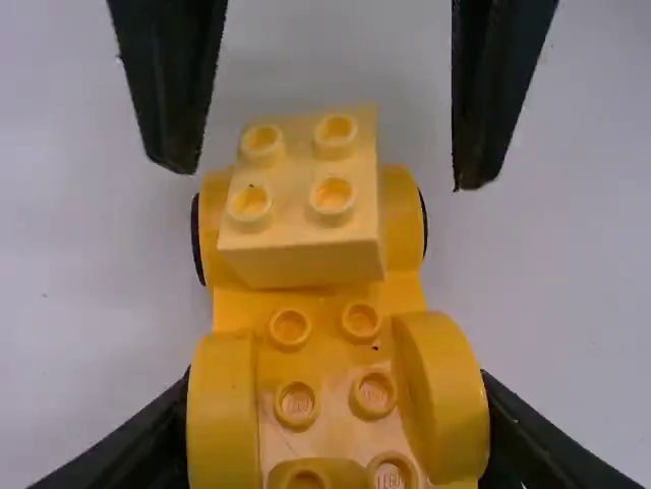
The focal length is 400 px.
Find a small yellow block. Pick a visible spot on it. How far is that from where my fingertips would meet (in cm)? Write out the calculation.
Where the fingertips would meet: at (336, 392), depth ≈ 9.5 cm
Small yellow block: at (301, 216), depth ≈ 7.7 cm
Ahead = object depth − fingertip depth = 7.7 − 9.5 = -1.8 cm
Right of the fingertips ≈ -0.7 cm
Down from the fingertips ≈ -4.1 cm
Distance = √(ahead² + right² + down²) = √((-1.8)² + (-0.7)² + (-4.1)²) = 4.5 cm
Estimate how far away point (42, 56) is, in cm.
16.2
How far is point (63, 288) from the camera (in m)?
0.111
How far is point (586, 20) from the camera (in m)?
0.216
